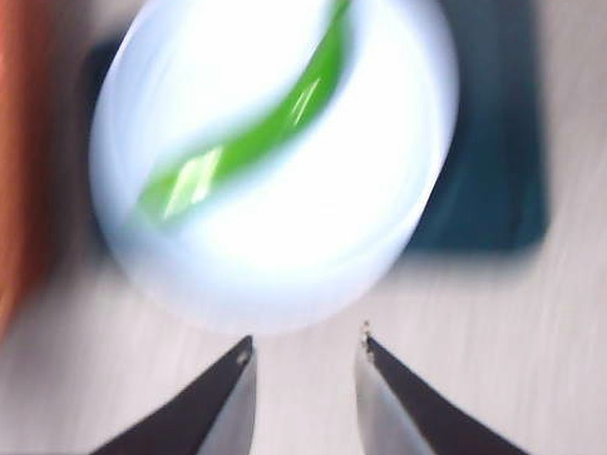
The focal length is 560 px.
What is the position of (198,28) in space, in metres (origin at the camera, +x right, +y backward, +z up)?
(-0.058, -0.316, 0.110)

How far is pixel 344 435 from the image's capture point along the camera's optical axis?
11.60 inches

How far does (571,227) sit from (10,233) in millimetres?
283

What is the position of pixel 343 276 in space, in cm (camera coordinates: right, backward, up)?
(2.1, -29.5, -2.6)

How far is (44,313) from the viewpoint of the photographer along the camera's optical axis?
37.2 centimetres

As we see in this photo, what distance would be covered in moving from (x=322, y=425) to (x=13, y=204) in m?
0.205

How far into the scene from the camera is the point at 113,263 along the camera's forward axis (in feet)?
1.156

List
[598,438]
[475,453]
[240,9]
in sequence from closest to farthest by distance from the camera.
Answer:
1. [475,453]
2. [598,438]
3. [240,9]

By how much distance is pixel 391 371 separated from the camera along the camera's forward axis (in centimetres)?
10.8

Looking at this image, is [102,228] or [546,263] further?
[102,228]

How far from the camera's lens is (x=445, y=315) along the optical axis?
0.277 metres

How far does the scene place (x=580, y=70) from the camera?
25.8 centimetres

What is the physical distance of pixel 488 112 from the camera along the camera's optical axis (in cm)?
26.9

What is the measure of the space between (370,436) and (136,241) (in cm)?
25.2

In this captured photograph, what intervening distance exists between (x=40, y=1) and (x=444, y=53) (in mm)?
258

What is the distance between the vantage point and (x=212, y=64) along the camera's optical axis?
12.55 inches

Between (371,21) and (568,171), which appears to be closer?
(568,171)

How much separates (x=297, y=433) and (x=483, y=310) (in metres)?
0.120

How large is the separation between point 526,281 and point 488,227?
0.030m

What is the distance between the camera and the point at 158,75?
12.70 inches

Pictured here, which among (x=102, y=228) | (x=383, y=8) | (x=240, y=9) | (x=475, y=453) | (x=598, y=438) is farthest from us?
(x=102, y=228)

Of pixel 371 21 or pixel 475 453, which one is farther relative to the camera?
pixel 371 21

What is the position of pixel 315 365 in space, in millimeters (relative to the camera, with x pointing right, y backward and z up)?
(6, -302, -74)
